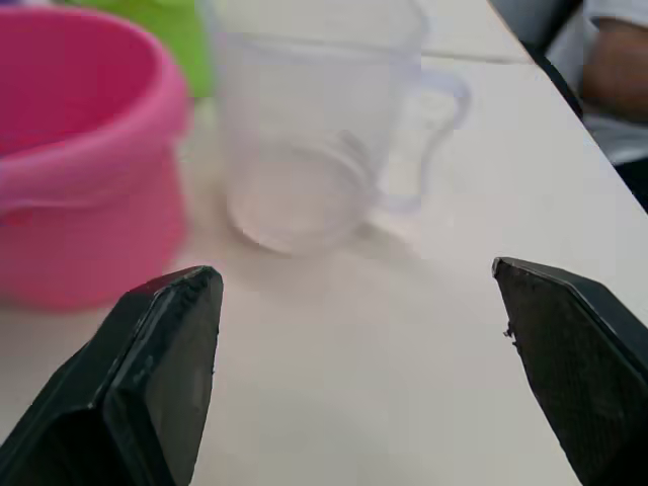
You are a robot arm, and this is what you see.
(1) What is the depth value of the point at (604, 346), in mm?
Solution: 61
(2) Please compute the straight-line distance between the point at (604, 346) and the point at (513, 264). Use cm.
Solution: 3.4
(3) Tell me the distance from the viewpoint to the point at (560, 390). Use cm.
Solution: 7.2
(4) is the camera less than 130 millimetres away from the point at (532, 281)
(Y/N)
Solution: Y.
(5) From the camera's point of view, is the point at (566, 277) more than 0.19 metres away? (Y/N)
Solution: N.
